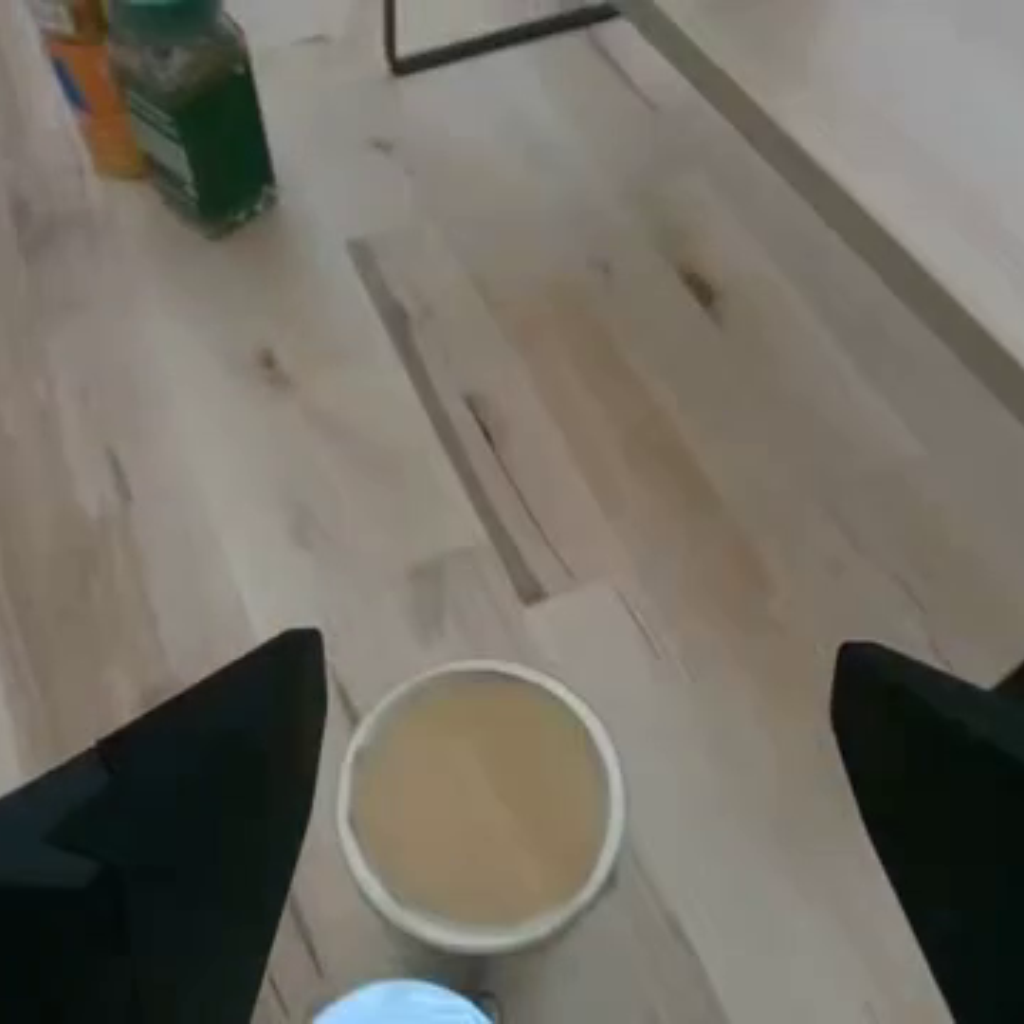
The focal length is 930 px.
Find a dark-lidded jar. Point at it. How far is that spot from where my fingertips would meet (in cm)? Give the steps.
Where the fingertips would meet: pixel (589, 677), depth ≈ 10.9 cm
Dark-lidded jar: pixel (214, 89), depth ≈ 36.1 cm
Ahead = object depth - fingertip depth = 36.1 - 10.9 = 25.2 cm
Right of the fingertips ≈ -12.3 cm
Down from the fingertips ≈ -18.8 cm
Straight-line distance = √(ahead² + right² + down²) = √(25.2² + (-12.3)² + (-18.8)²) = 33.8 cm
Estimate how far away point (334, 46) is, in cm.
49.1
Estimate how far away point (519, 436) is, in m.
0.36
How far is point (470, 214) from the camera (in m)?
0.43
